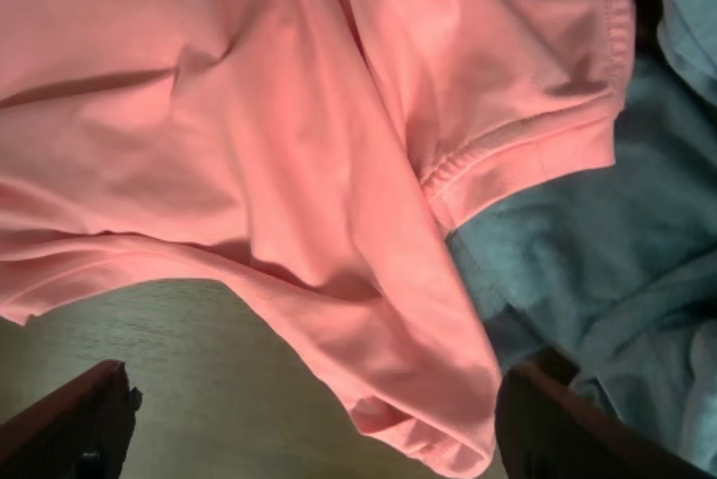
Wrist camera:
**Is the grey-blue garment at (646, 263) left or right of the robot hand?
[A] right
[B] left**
A

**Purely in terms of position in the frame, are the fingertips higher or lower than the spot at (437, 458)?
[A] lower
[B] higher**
B

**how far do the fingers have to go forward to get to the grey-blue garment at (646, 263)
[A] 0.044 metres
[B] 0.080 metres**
B

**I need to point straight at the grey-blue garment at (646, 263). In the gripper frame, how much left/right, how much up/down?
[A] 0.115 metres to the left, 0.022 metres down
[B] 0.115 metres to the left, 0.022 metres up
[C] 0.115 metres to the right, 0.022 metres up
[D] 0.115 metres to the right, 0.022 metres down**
D

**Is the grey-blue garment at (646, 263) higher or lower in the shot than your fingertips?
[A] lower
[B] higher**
B

